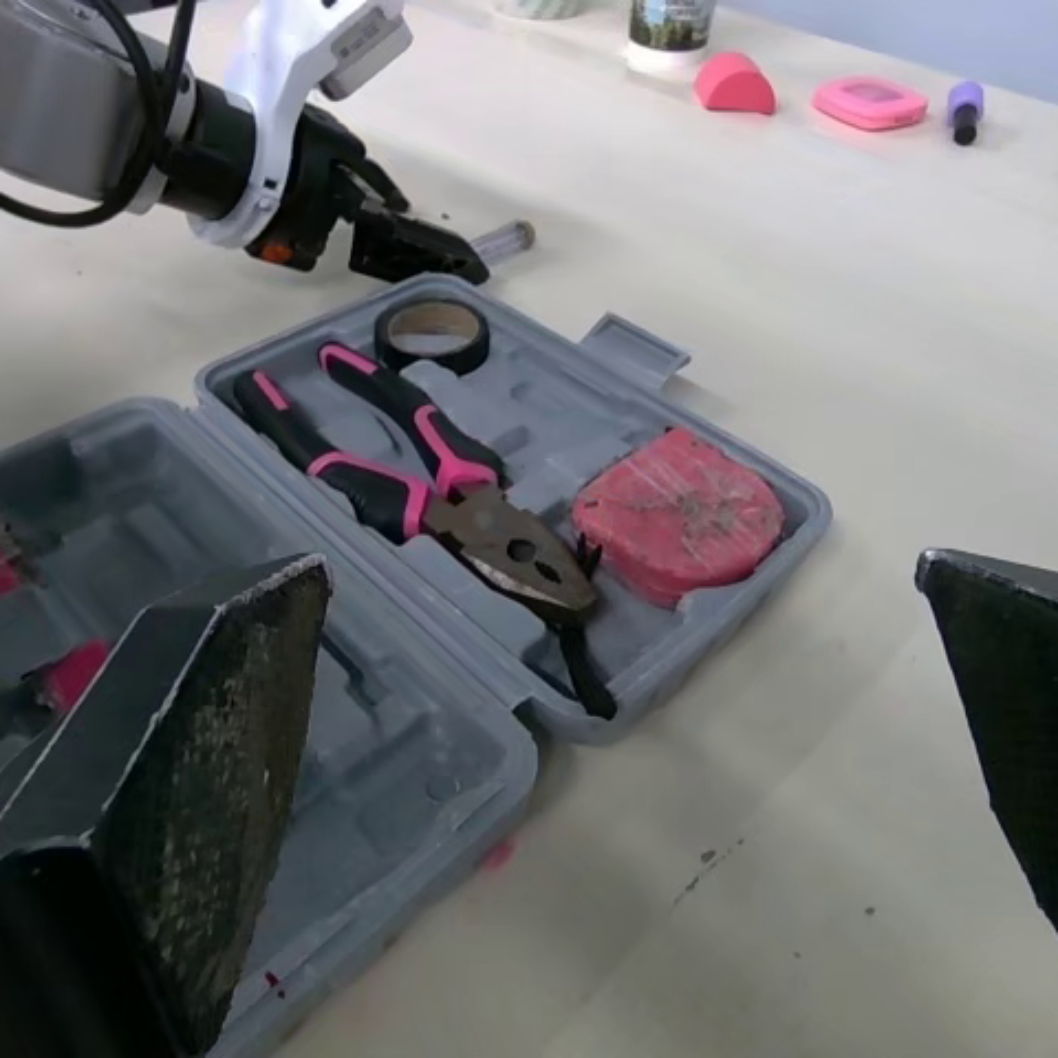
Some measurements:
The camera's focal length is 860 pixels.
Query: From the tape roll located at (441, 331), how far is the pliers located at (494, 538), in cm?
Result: 11.4 centimetres
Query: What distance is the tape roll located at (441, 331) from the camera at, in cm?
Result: 33.0 centimetres
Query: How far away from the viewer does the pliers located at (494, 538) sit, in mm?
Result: 251 millimetres
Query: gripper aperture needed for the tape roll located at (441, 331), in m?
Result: 0.044 metres
